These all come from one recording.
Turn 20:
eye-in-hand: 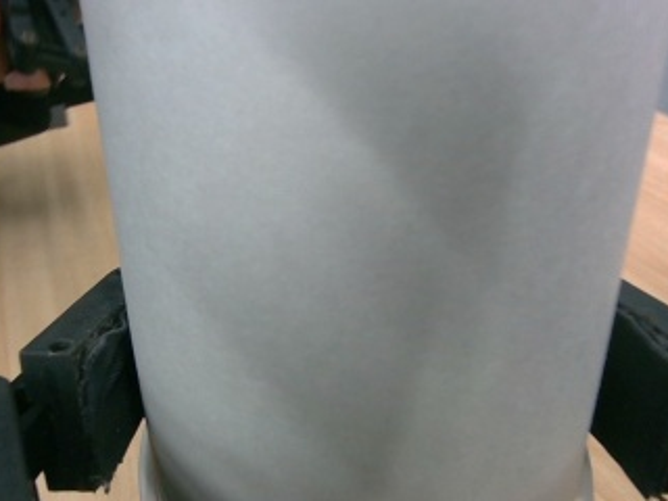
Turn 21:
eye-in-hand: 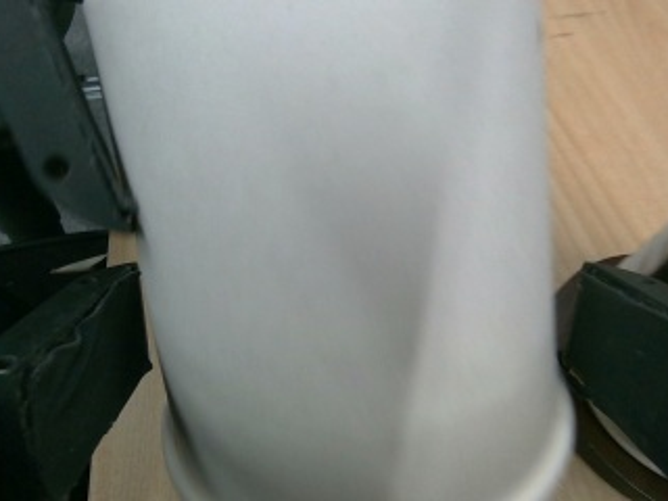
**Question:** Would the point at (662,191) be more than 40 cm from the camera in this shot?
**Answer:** no

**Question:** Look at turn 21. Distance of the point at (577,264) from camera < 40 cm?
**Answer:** yes

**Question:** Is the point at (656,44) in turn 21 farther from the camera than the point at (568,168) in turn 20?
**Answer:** yes

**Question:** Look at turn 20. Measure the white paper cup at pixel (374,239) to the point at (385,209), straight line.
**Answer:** 0.3 cm

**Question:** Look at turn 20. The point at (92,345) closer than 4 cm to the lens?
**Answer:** no

